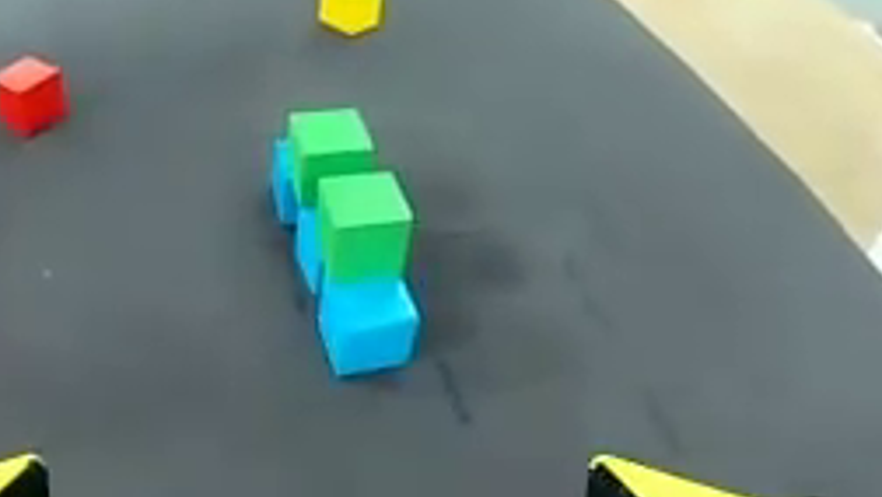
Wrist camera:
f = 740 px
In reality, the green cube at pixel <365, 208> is 0.034 m wide.
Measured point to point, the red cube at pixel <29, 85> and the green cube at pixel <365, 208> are 0.217 m apart.
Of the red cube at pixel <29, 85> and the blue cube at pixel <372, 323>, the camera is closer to the blue cube.
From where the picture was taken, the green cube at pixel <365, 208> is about 0.273 m away.
